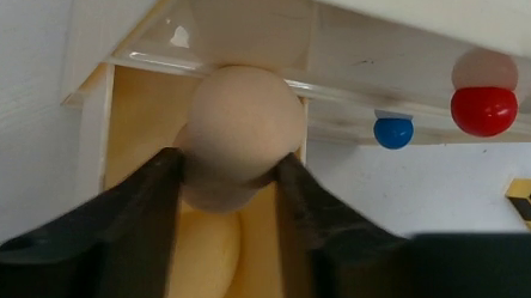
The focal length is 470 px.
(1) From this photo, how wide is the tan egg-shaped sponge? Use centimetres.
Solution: roughly 3.6 cm
